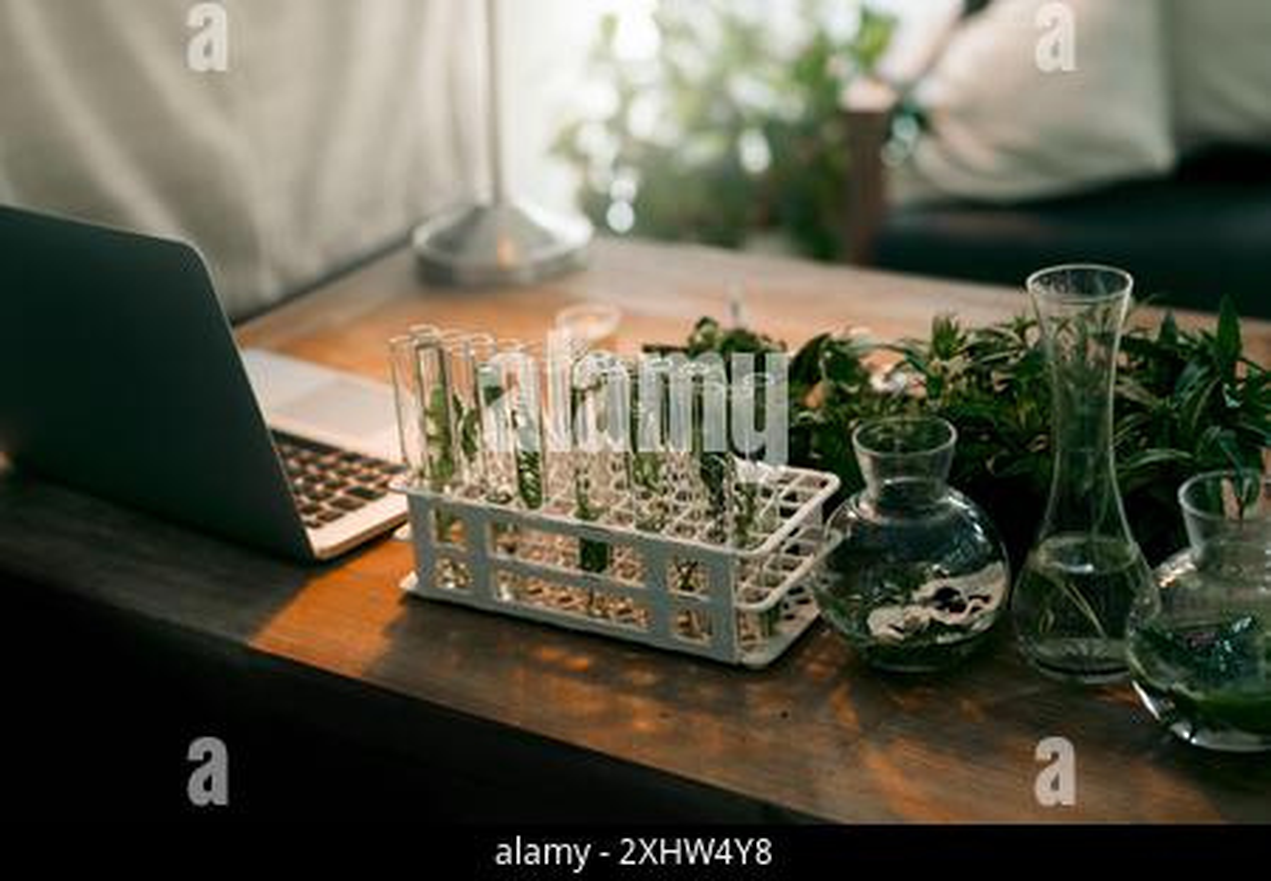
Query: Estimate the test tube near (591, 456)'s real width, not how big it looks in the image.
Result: Roughly 2 cm
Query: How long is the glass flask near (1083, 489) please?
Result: Roughly 22 cm
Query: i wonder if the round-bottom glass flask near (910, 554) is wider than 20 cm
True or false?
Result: False
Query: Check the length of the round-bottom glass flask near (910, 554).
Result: Roughly 13 cm
